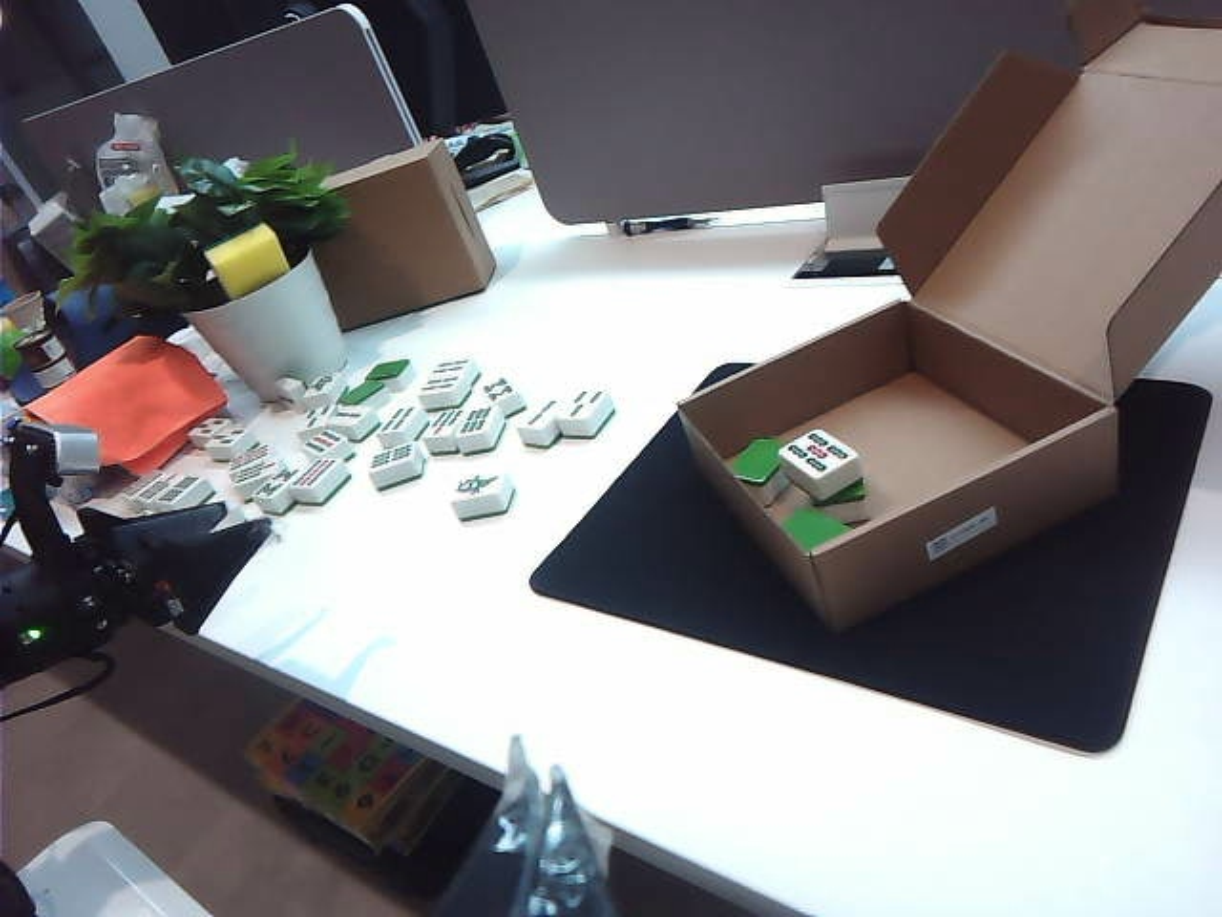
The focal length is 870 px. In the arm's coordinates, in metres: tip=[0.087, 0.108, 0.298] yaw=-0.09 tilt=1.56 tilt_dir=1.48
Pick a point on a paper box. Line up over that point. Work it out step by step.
Paper box: pixel (993, 507)
Where the gripper would land: below the image
Error right in the image ≈ 0.135 m
Error up in the image ≈ 0.320 m
Image right, in the arm's axes = (cos(yaw), sin(yaw)) = (cos(-0.09), sin(-0.09)) = (0.996, -0.090)
Image up, in the arm's axes = (-sin(yaw), cos(yaw)) = (0.090, 0.996)
Move = error right · image right + error up · image up = 0.135 · (0.996, -0.090) + 0.320 · (0.090, 0.996) = (0.163, 0.307) m
Target = tip + move = (0.087, 0.108) + (0.163, 0.307) = (0.250, 0.415) m
Distance to move = √(0.163² + 0.307²) = 0.348 m
Already lined up (within 0.02 m)? 0.348 ≥ 0.02, so no
